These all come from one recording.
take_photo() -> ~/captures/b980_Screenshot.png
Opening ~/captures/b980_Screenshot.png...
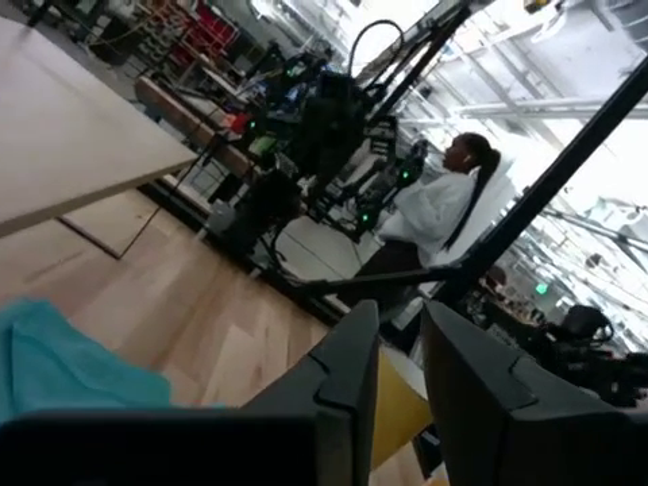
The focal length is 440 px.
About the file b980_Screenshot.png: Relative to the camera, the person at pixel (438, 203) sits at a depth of 1.85 m.
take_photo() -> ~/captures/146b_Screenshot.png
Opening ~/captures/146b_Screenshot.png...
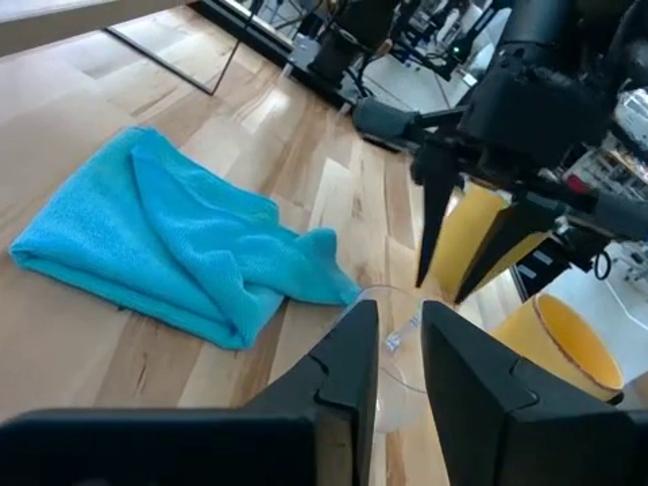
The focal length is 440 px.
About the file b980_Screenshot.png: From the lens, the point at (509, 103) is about 3.95 m away.
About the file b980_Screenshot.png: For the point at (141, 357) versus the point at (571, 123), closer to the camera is the point at (141, 357).
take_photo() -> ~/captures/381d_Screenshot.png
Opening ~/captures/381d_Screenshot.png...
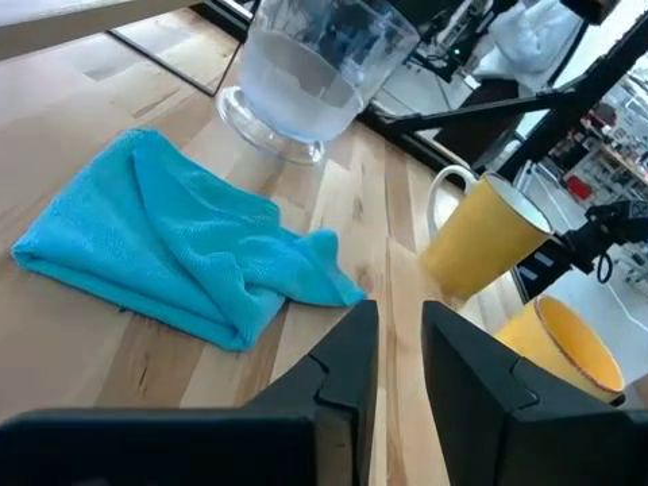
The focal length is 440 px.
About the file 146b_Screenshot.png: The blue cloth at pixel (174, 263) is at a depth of 0.27 m.
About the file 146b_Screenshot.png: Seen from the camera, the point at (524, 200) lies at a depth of 0.26 m.
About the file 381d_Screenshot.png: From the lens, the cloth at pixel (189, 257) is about 0.28 m away.
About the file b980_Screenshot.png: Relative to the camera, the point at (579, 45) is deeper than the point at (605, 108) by 2.43 m.
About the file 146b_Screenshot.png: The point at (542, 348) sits 0.29 m from the camera.
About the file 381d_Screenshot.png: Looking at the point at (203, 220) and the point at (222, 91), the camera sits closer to the point at (203, 220).
